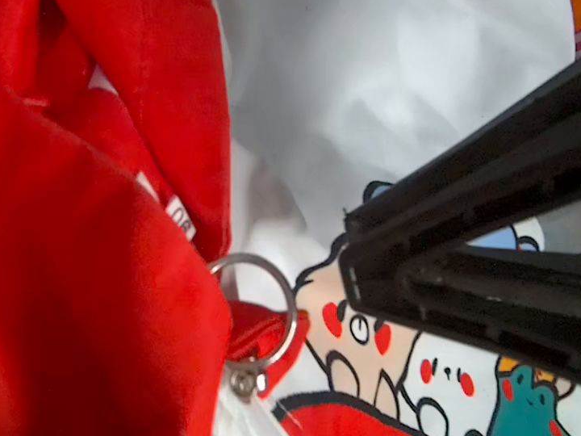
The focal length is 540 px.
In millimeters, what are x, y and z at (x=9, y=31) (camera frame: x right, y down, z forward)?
(-57, -35, 101)

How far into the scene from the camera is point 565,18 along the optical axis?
14.26 inches

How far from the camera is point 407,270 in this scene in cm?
11.3

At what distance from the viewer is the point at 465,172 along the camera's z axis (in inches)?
3.75

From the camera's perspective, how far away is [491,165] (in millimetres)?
92

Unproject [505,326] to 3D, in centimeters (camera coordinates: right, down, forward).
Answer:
(4.0, 1.9, 11.3)

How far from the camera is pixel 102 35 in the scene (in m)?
0.12

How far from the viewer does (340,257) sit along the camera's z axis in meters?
0.12

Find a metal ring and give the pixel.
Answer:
[289,316]

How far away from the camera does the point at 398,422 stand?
0.641ft

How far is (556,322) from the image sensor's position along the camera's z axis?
0.11m
